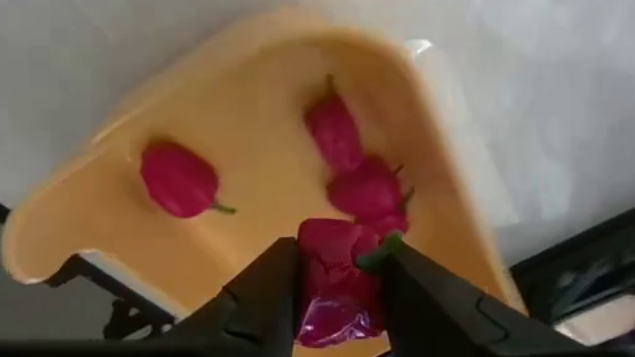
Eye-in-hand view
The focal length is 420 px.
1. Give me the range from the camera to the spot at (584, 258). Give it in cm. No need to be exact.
Estimated at 31 centimeters.
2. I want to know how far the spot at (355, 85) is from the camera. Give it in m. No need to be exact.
I'd say 0.20 meters.
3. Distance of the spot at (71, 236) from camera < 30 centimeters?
Yes.
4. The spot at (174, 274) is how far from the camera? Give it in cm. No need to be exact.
The spot at (174, 274) sits about 22 centimeters away.
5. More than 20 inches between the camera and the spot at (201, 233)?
No.
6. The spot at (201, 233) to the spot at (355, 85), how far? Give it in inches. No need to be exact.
I'd say 5 inches.
